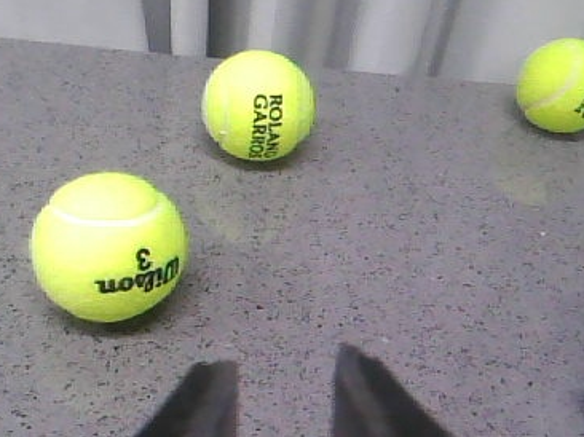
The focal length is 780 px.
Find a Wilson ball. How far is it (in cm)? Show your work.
Location: (109, 244)
Endpoints: (31, 247), (187, 247)
Size in the image = 187 − 31 = 156 px
True size ≈ 6.8 cm
Depth = focal length × true size / size in the image = 780 × 6.8 / 156 = 34.0 cm
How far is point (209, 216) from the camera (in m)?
0.444
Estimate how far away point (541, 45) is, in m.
0.623
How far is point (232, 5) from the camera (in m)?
0.597
